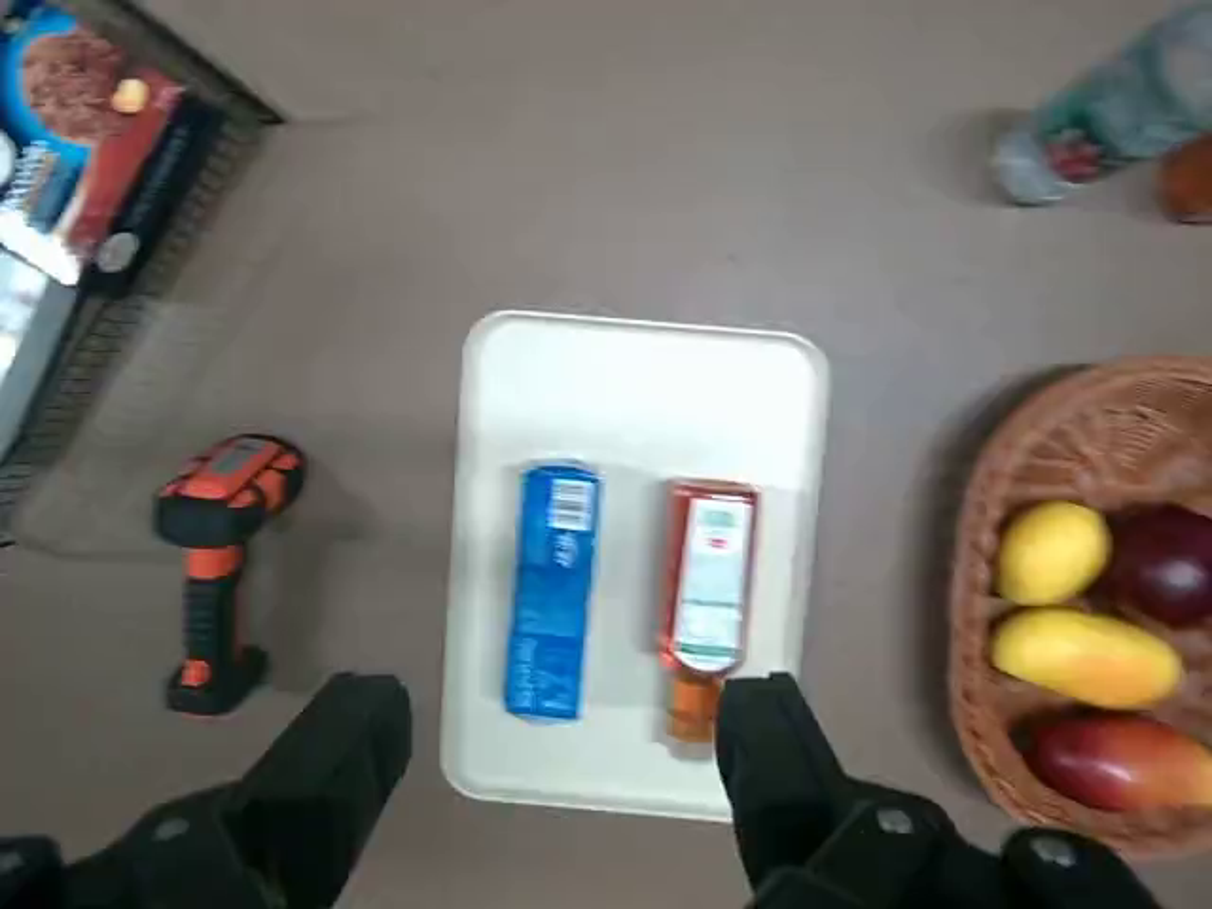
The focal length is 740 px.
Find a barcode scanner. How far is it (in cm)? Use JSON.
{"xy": [218, 570], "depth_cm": 46.9}
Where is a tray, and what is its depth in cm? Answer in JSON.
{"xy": [470, 567], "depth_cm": 55.7}
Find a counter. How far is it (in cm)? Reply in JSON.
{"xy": [758, 112], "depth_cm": 51.6}
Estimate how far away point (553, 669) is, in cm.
49.9
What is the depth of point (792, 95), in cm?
51.4
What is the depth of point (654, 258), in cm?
52.9
